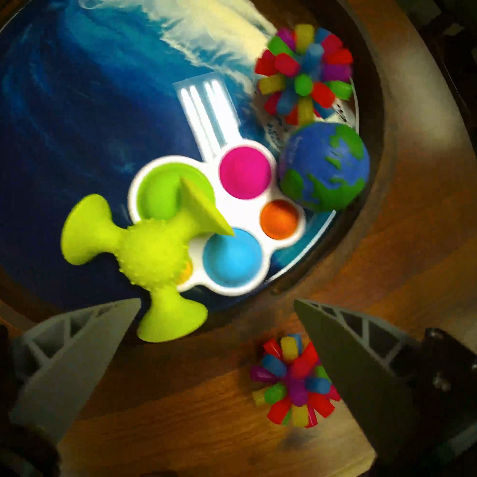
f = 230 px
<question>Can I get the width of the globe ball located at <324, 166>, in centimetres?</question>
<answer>6.0 cm or so.</answer>
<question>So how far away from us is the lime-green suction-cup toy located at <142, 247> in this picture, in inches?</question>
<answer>It's roughly 5.3 in from the lens.</answer>
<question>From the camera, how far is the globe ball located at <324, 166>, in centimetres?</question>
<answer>Roughly 14.0 cm from the viewpoint.</answer>
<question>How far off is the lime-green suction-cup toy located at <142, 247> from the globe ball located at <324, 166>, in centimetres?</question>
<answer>Looks like 12.1 cm.</answer>
